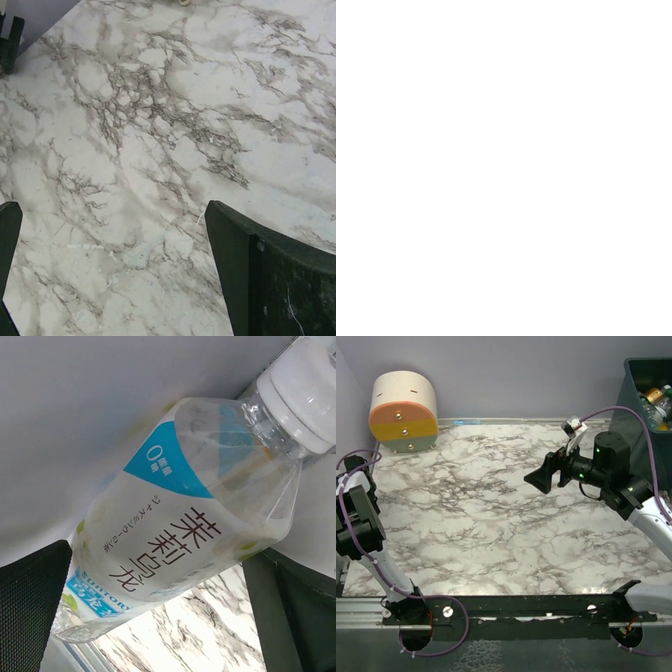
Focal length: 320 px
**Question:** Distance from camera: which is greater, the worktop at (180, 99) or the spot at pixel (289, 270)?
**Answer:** The worktop at (180, 99).

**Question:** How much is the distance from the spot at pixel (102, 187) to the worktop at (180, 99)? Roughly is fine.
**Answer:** 8 inches.

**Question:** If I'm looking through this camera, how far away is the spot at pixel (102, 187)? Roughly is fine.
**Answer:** 19 inches.

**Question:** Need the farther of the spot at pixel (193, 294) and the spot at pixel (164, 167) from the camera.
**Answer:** The spot at pixel (164, 167).

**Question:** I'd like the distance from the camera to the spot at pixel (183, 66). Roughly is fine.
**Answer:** 22 inches.

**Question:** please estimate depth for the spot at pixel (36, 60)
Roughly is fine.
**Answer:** 25 inches.

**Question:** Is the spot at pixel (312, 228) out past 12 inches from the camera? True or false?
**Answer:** True.

